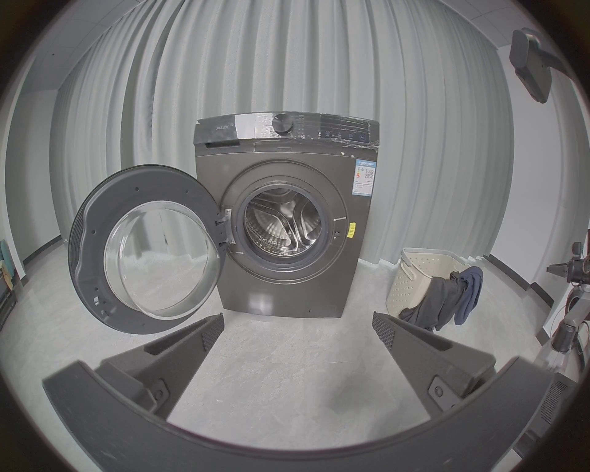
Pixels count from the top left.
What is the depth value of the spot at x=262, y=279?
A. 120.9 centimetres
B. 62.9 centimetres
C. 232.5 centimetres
B
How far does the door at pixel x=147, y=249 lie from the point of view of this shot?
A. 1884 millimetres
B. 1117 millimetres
B
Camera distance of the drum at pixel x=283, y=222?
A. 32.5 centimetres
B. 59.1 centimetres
B
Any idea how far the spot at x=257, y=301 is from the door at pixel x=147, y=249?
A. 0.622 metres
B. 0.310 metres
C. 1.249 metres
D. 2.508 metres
C
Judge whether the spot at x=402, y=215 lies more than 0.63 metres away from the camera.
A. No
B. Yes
B
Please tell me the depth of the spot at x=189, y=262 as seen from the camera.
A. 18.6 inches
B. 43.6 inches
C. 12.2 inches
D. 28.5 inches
B
